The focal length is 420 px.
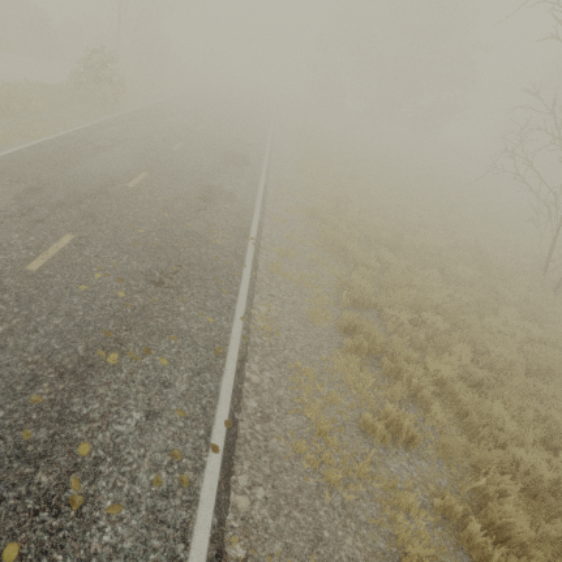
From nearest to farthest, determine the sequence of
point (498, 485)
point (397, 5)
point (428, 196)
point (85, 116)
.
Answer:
point (498, 485) < point (85, 116) < point (428, 196) < point (397, 5)

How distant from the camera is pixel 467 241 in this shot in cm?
1655

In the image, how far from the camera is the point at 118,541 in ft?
12.6

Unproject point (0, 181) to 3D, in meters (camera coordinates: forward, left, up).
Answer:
(9.12, 6.57, 2.33)

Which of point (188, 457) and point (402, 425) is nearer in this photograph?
point (188, 457)

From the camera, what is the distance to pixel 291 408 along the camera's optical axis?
6324mm

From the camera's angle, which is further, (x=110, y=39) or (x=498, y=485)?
(x=110, y=39)

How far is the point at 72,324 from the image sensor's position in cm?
591

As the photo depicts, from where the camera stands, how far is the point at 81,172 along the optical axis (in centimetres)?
1094

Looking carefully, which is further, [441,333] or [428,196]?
[428,196]

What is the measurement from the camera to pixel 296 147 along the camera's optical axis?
23.3 m

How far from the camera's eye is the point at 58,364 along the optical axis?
5208 millimetres

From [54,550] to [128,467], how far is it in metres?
1.00

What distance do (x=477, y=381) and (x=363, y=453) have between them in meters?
3.86

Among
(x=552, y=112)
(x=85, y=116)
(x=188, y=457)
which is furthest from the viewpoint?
(x=85, y=116)

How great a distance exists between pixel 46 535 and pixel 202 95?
3305 centimetres

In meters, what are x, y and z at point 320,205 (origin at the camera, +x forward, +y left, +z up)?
(14.28, -1.27, 2.60)

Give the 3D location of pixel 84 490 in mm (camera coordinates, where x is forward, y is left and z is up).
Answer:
(4072, 1970, -2081)

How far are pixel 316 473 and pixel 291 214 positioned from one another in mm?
9748

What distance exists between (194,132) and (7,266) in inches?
574

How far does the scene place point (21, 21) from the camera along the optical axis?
104 ft
